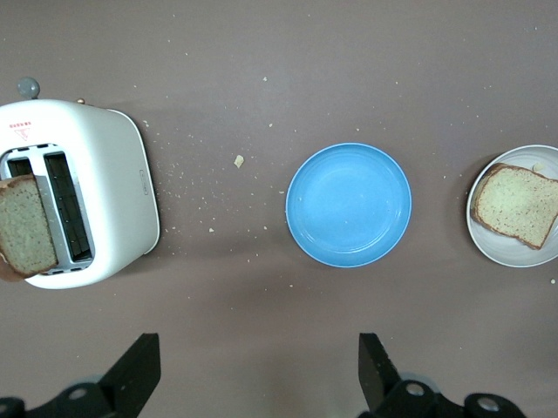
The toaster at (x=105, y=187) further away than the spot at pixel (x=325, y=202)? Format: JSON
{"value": false}

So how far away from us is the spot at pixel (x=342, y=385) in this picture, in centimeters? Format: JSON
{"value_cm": 61.2}

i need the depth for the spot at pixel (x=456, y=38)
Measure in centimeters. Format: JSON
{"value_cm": 51.4}

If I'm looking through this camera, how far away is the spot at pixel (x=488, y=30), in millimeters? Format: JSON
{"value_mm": 512}

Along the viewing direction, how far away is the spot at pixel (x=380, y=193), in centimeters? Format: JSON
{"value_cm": 54.6}

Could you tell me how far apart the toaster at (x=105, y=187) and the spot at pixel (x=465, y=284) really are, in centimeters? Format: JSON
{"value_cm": 57.8}

